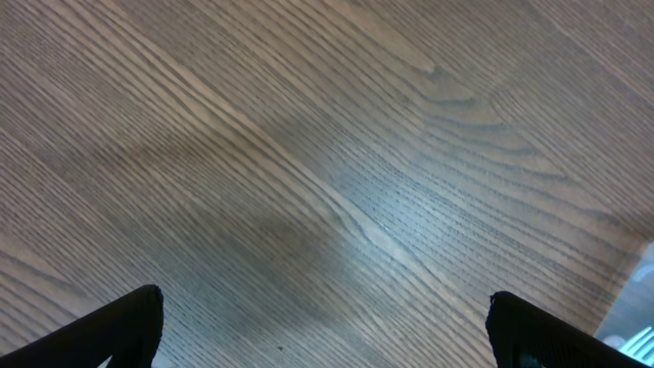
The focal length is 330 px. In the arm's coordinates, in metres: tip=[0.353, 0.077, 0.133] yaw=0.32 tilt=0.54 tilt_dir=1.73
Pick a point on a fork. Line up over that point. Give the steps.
Fork: at (637, 348)
Where the gripper would land: (306, 247)
Gap right in the picture ≈ 0.253 m
Gap up in the picture ≈ -0.075 m
Picture right, in the arm's axes = (cos(yaw), sin(yaw)) = (cos(0.32), sin(0.32)) = (0.949, 0.315)
Picture up, in the arm's axes = (-sin(yaw), cos(yaw)) = (-0.315, 0.949)
Move = gap right × picture right + gap up × picture up = 0.253 × (0.949, 0.315) + (-0.075) × (-0.315, 0.949) = (0.264, 0.009) m
Target = tip + move = (0.353, 0.077) + (0.264, 0.009) = (0.617, 0.086) m
Length of the move = √(0.264² + 0.009²) = 0.264 m
Already lined up (within 0.02 m)? 0.264 ≥ 0.02, so no
